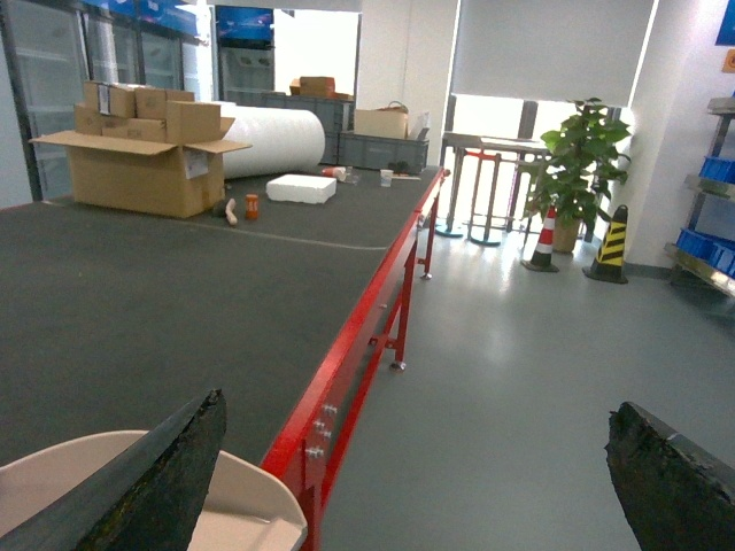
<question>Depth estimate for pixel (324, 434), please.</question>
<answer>about 69.9 centimeters</answer>
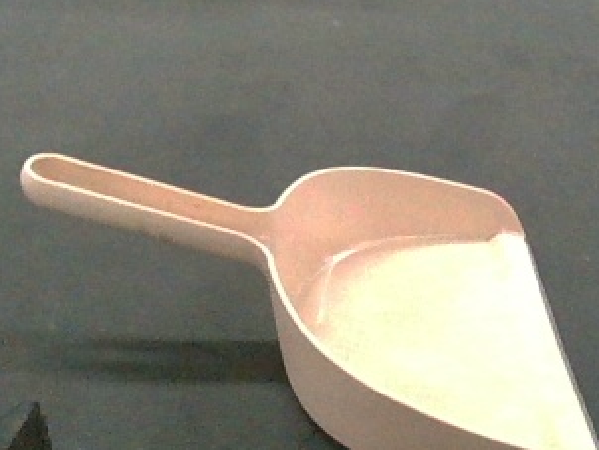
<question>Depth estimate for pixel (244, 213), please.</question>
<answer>about 41.6 centimeters</answer>
